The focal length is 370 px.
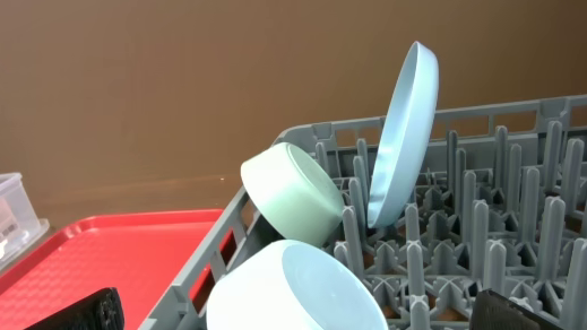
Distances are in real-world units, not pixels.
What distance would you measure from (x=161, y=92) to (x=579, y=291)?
2.036 feet

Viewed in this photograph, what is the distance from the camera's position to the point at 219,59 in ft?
1.975

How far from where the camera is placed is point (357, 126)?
50.3 centimetres

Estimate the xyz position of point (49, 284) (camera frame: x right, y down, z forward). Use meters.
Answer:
(-0.310, 0.152, 0.461)

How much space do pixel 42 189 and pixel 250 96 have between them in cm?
51.8

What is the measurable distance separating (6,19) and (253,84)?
0.444 metres

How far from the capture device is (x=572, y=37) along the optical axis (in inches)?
19.93

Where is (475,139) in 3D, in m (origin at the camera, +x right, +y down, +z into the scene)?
(0.237, -0.033, 0.473)

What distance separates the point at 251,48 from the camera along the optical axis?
0.586 metres

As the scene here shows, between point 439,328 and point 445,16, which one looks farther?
point 445,16

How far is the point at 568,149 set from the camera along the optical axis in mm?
353

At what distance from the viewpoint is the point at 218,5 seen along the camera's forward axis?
568 millimetres

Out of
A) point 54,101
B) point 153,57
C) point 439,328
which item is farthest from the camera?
point 54,101

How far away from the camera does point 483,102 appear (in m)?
0.562

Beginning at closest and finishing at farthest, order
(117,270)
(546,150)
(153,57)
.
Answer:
(546,150)
(117,270)
(153,57)

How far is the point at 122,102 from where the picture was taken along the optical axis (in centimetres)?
66.2

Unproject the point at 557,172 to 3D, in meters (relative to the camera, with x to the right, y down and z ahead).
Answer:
(0.301, 0.008, 0.412)

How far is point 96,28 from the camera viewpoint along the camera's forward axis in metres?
0.615

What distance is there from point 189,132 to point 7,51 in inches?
13.98

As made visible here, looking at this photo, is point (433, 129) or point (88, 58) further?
point (88, 58)

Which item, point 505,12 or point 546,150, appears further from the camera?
point 505,12

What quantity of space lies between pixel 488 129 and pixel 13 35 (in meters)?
0.782

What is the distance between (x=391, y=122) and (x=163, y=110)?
41.1 centimetres
